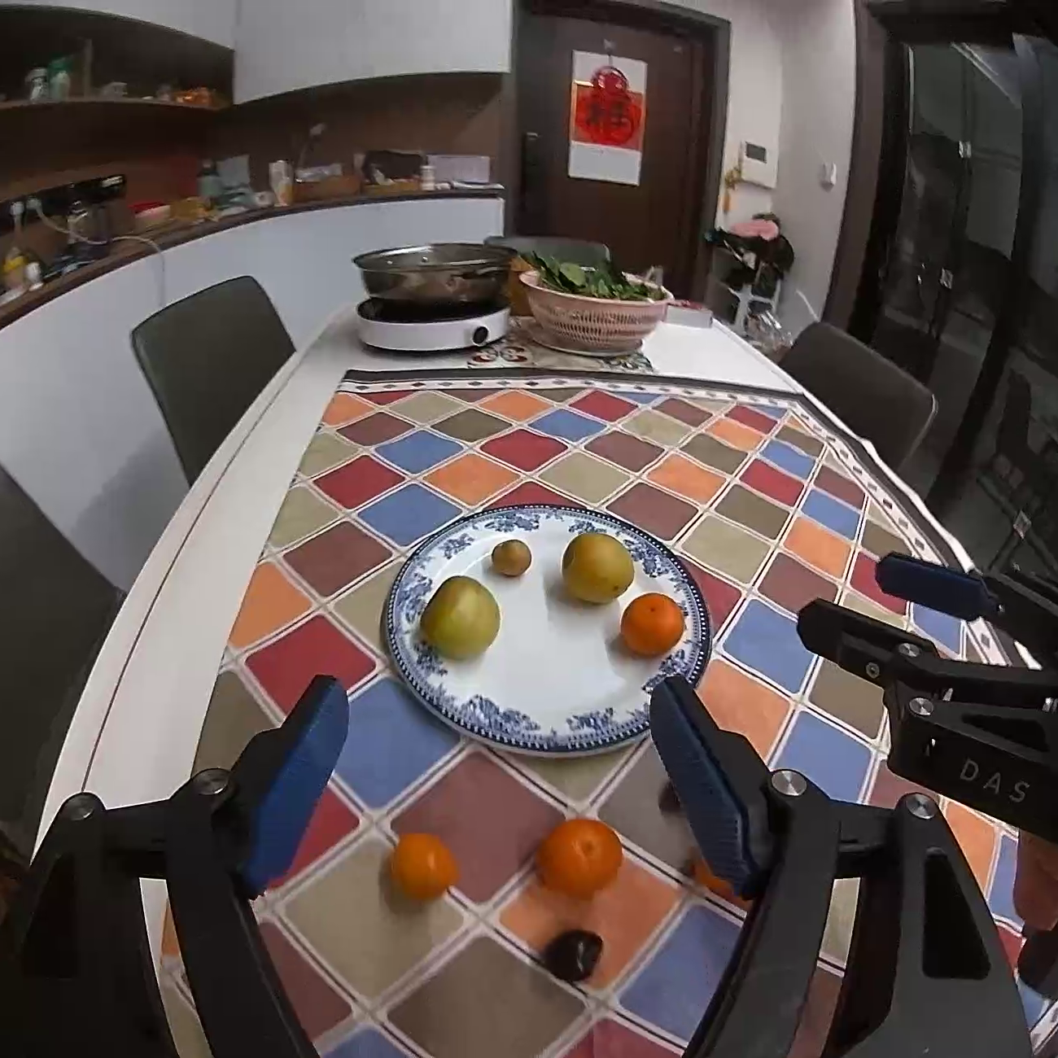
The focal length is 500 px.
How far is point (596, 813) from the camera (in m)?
0.238
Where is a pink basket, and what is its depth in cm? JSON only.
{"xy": [583, 321], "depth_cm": 66.3}
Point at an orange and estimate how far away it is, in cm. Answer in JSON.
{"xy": [579, 857], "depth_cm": 19.3}
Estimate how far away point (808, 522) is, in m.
0.435
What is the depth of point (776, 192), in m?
1.571
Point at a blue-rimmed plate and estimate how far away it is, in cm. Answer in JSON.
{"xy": [556, 684], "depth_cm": 29.8}
